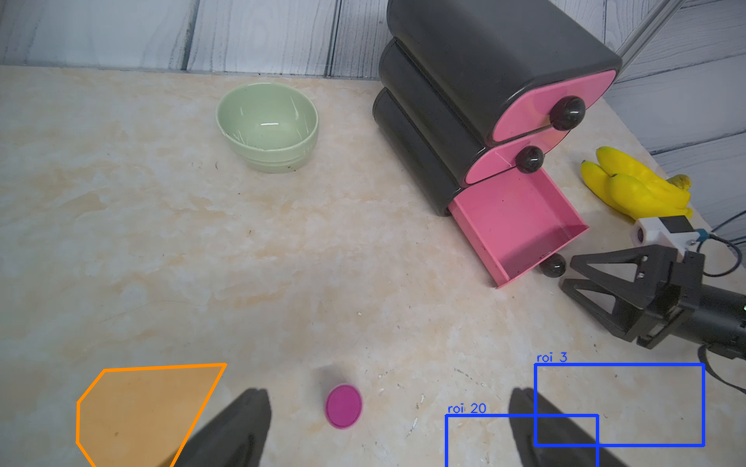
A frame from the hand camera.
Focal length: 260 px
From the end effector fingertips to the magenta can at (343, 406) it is 14.8 cm.
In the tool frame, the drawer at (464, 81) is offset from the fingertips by 8.0 cm to the right, 10.6 cm up and 22.3 cm forward.
